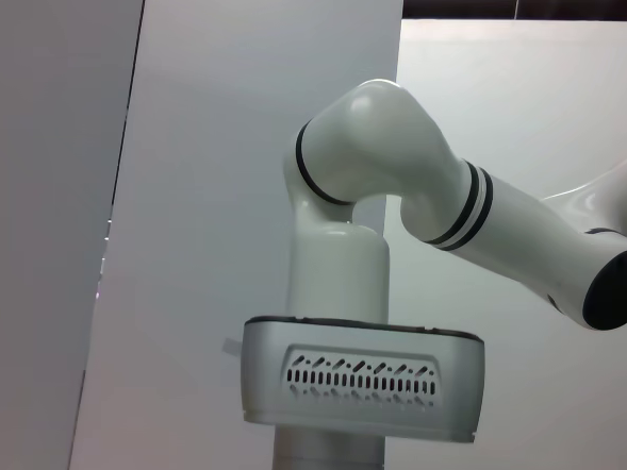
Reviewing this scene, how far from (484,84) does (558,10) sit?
3.746ft

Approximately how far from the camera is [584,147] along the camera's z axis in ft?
9.247

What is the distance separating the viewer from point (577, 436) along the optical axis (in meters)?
2.508

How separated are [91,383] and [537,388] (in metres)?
2.049

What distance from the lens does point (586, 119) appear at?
285.7 centimetres

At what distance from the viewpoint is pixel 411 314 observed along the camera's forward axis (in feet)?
8.544

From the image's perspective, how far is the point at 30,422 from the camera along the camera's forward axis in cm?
77.4

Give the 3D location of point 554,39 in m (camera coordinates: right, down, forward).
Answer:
(1.085, -0.884, 2.988)

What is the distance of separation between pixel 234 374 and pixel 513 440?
189.8cm

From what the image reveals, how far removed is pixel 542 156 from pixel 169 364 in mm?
2292

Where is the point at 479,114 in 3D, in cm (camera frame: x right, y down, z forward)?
(72.4, -52.8, 286.3)

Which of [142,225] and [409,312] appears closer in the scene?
[142,225]

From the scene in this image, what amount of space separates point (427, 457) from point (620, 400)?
2.567 ft

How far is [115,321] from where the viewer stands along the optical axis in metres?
0.908

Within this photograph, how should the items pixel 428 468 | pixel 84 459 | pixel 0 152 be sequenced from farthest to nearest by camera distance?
pixel 428 468 → pixel 84 459 → pixel 0 152

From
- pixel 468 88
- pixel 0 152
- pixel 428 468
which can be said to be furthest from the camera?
pixel 468 88

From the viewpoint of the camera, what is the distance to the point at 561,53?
116.67 inches

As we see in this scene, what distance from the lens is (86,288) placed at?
2.904ft

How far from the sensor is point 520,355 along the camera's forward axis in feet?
8.383

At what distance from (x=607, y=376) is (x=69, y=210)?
2.337 m

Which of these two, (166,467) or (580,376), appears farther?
(580,376)

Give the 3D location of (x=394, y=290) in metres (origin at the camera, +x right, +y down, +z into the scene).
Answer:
(0.328, 0.227, 2.634)

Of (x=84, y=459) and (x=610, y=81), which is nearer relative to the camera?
(x=84, y=459)
